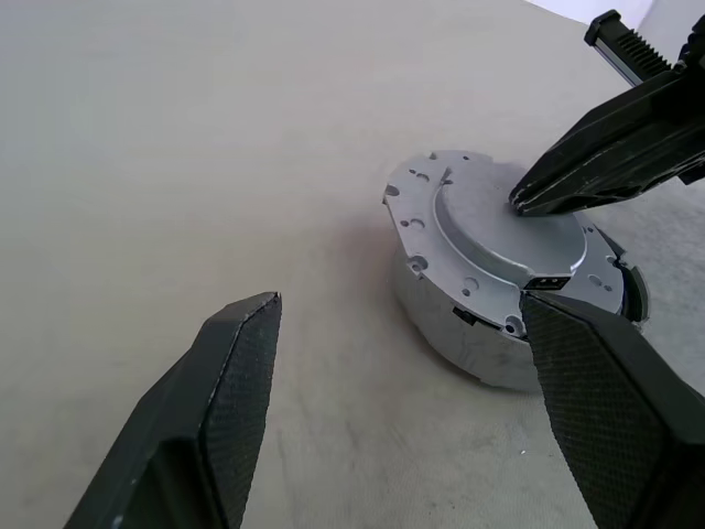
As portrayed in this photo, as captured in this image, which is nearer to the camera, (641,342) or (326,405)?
(641,342)

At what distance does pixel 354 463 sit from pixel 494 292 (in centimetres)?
6.7

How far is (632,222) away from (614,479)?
0.230 m

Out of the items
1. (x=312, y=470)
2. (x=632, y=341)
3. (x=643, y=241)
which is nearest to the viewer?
(x=632, y=341)

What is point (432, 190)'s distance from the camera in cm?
16.3

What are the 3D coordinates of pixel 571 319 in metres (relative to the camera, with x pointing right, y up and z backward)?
(0.039, -0.009, -0.078)

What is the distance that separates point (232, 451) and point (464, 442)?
0.320 feet

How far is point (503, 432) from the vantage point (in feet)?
0.481

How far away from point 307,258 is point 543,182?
0.093 meters

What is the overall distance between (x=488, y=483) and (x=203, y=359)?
0.107 m

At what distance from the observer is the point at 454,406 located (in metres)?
0.150

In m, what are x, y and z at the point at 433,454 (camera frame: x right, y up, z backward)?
(0.025, -0.059, -0.138)

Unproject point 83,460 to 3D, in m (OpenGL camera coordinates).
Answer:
(-0.072, -0.051, -0.115)

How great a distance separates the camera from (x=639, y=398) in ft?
0.202

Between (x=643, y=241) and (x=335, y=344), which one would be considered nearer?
(x=335, y=344)

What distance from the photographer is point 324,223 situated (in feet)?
0.647

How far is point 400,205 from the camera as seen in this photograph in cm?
15.5

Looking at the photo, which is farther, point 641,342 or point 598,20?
point 598,20

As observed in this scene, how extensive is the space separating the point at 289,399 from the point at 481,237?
0.081 meters

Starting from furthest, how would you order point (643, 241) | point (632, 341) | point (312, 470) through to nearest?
point (643, 241) > point (312, 470) > point (632, 341)

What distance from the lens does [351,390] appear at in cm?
14.7

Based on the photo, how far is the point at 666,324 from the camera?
0.649ft

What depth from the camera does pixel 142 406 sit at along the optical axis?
6.3 centimetres
